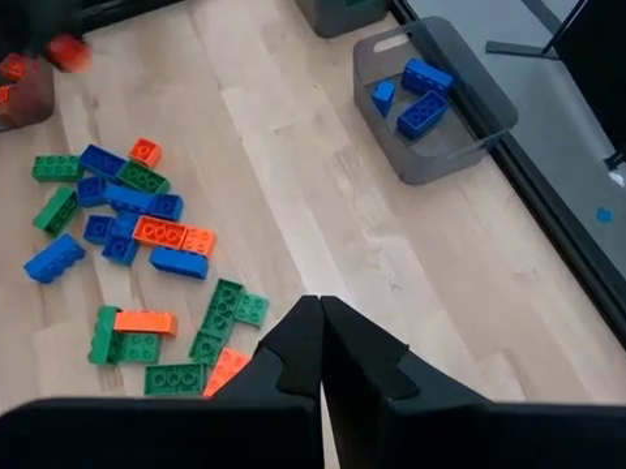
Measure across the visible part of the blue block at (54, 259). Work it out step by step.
True span: about 6.3 cm
Endpoints: (32, 277), (76, 243)
Span in pixels = sqrt((76 - 32)^2 + (277 - 243)^2) = 56 px
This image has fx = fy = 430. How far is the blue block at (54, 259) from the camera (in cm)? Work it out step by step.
Depth = focal length * true span / span in pixels = 430 * 6.3 / 56 = 48.4 cm
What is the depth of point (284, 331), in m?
0.08
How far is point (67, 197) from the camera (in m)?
0.54
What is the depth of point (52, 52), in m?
0.47
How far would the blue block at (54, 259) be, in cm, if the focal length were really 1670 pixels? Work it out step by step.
Depth = focal length * true span / span in pixels = 1670 * 6.3 / 56 = 187.9 cm
